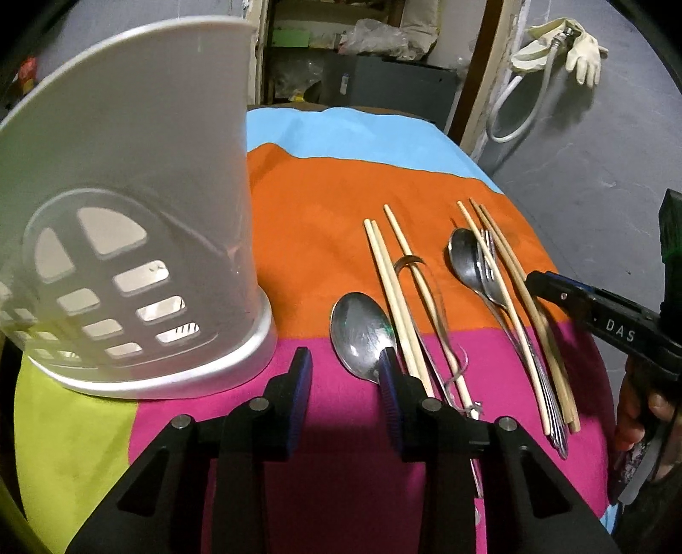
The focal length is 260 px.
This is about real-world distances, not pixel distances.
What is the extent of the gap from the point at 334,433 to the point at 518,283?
0.173 meters

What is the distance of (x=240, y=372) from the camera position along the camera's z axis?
10.4 cm

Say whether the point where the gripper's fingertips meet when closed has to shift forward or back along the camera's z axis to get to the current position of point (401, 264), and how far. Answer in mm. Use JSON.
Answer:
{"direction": "forward", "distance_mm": 36}

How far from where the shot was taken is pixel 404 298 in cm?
14.8

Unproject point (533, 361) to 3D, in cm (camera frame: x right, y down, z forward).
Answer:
(12.2, 4.7, 13.0)

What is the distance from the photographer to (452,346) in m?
0.138

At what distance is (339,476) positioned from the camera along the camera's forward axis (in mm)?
91

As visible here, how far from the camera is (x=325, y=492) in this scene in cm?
8.6

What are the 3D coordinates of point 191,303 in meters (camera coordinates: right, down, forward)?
(-0.045, 0.005, 0.068)

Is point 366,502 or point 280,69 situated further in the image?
point 280,69

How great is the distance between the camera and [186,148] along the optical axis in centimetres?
4.0

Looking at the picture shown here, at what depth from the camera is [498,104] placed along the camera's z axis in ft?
1.564

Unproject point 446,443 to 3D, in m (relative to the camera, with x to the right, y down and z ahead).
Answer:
(0.029, 0.043, 0.060)

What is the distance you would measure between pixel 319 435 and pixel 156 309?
3.32 inches

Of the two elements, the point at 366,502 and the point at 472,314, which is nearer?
the point at 366,502

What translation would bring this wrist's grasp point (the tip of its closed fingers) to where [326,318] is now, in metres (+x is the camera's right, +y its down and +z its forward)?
(-0.009, -0.018, 0.011)

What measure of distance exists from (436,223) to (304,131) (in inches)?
7.44

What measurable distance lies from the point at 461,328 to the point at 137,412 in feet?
0.610

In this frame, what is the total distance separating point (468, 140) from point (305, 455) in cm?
95.3

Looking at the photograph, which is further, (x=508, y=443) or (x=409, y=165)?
(x=409, y=165)

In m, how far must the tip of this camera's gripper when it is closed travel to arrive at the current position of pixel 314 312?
0.029

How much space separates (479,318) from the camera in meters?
0.153

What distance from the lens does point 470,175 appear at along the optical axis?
274mm

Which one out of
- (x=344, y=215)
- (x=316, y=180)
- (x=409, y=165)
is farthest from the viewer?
(x=409, y=165)

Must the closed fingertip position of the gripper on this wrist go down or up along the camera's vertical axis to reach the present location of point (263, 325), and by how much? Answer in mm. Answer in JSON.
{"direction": "up", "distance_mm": 18}

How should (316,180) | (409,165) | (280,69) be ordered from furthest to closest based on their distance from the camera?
(280,69) → (409,165) → (316,180)

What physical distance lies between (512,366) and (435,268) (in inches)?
3.38
